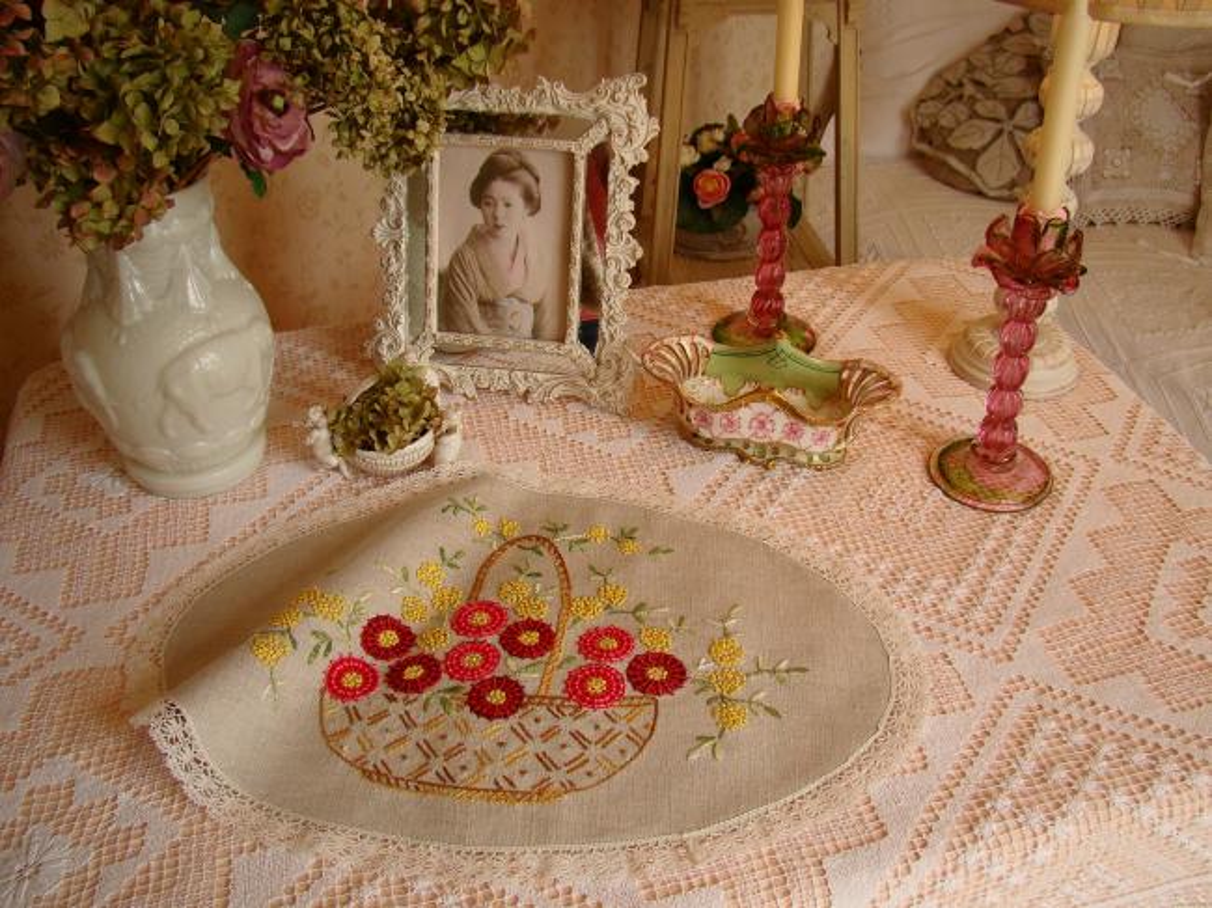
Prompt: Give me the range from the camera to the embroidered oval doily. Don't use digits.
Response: ninety-four centimetres

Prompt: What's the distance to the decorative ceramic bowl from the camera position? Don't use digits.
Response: one hundred eight centimetres

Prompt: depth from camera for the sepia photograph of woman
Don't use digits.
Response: one hundred twelve centimetres

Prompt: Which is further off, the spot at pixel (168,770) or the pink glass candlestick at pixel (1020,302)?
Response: the pink glass candlestick at pixel (1020,302)

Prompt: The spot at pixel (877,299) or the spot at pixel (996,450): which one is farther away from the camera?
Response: the spot at pixel (877,299)

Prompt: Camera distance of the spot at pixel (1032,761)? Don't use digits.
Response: ninety centimetres

